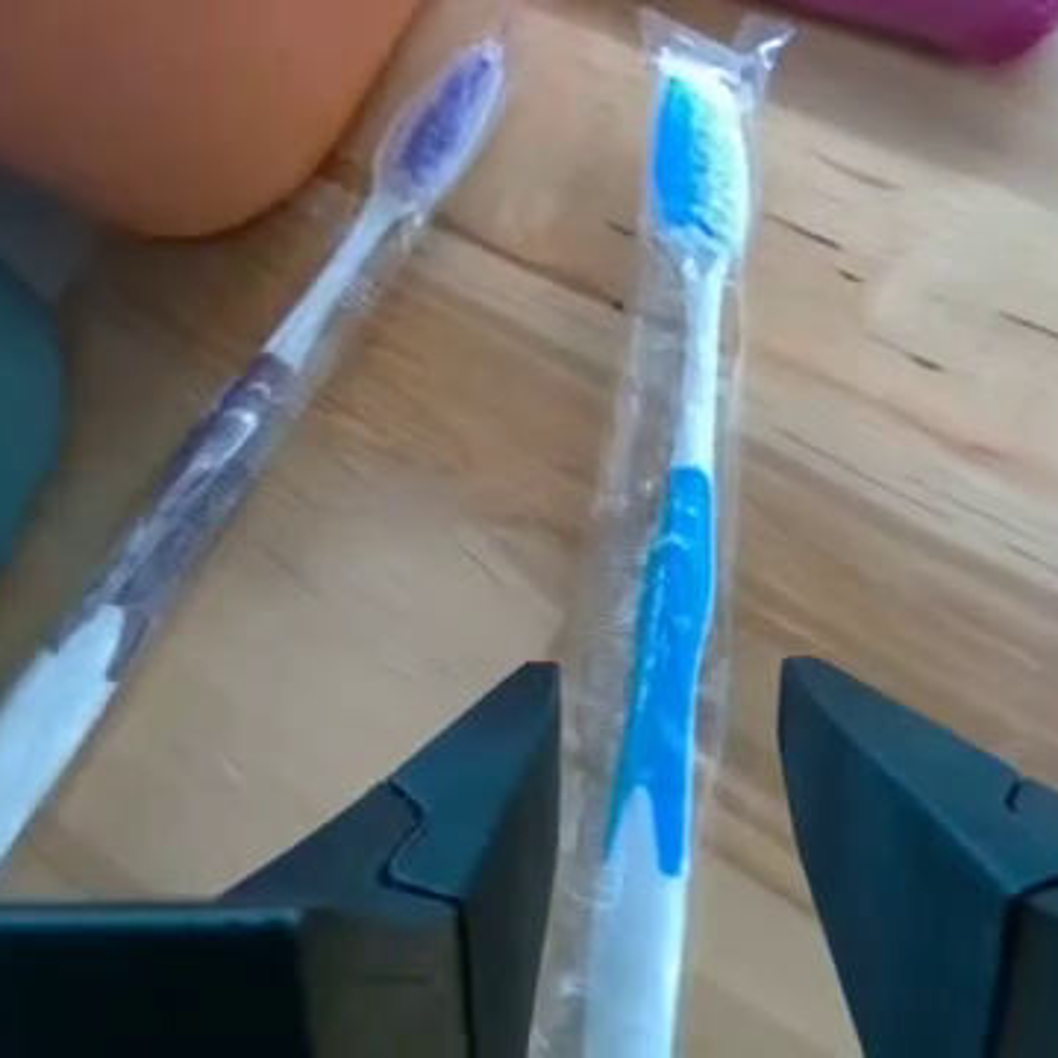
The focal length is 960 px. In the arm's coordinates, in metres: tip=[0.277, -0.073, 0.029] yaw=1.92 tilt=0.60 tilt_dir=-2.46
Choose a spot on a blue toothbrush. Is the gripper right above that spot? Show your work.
Blue toothbrush: pixel (671, 559)
Where the gripper would land: (719, 699)
Offset right in the image ≈ -0.007 m
Offset up in the image ≈ 0.022 m
Image right, in the arm's axes = (cos(yaw), sin(yaw)) = (cos(1.92), sin(1.92)) = (-0.342, 0.940)
Image up, in the arm's axes = (-sin(yaw), cos(yaw)) = (-0.940, -0.342)
Move = offset right * image right + offset up * image up = -0.007 * (-0.342, 0.940) + 0.022 * (-0.940, -0.342) = (-0.018, -0.014) m
Target = tip + move = (0.277, -0.073) + (-0.018, -0.014) = (0.259, -0.087) m
Length of the move = sqrt((-0.018)^2 + (-0.014)^2) = 0.023 m
Lined up (within 0.02 m)? 0.023 >= 0.02, so no
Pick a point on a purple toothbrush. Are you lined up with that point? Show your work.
Purple toothbrush: pixel (239, 483)
Where the gripper would land: (719, 699)
Offset right in the image ≈ -0.081 m
Offset up in the image ≈ 0.037 m
Image right, in the arm's axes = (cos(yaw), sin(yaw)) = (cos(1.92), sin(1.92)) = (-0.342, 0.940)
Image up, in the arm's axes = (-sin(yaw), cos(yaw)) = (-0.940, -0.342)
Move = offset right * image right + offset up * image up = -0.081 * (-0.342, 0.940) + 0.037 * (-0.940, -0.342) = (-0.007, -0.089) m
Target = tip + move = (0.277, -0.073) + (-0.007, -0.089) = (0.270, -0.162) m
Length of the move = sqrt((-0.007)^2 + (-0.089)^2) = 0.089 m
Lined up (within 0.02 m)? 0.089 >= 0.02, so no
